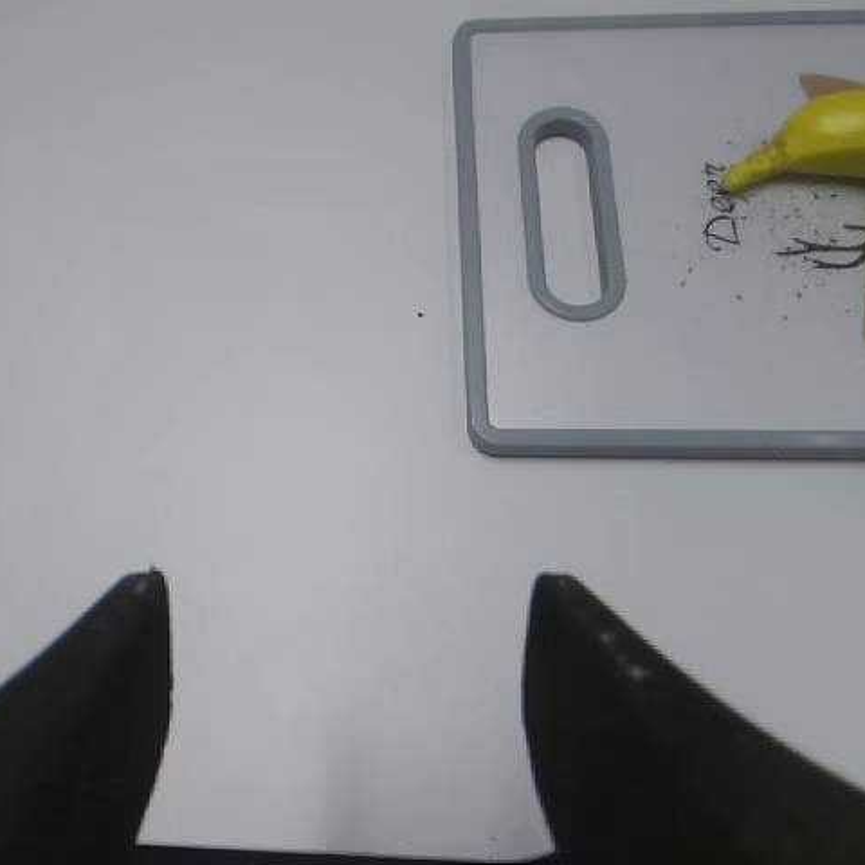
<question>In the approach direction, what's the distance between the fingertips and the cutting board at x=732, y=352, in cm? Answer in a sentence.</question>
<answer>Measured along the approach axis, the fingertips are short of the cutting board at x=732, y=352 by 24.4 cm.</answer>
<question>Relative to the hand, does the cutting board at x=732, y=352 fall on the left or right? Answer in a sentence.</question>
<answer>Horizontally, the cutting board at x=732, y=352 is offset from the gripper to the right.</answer>
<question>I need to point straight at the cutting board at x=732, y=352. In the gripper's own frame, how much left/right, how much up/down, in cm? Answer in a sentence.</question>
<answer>To center the cutting board at x=732, y=352 on the tool axis, the gripper moves 15.8 cm right and 3.3 cm down.</answer>
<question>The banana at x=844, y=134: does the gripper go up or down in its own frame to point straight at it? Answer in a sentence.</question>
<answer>In gripper coordinates, pointing straight at the banana at x=844, y=134 requires the gripper to move up.</answer>
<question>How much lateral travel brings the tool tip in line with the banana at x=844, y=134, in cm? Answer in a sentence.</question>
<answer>Seen from the wrist camera, the banana at x=844, y=134 is offset from the fingertips by 20.8 cm right.</answer>
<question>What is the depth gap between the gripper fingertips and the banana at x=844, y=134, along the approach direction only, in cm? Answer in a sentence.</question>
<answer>For the fingertips to be even with the banana at x=844, y=134, the arm must advance 28.6 cm.</answer>
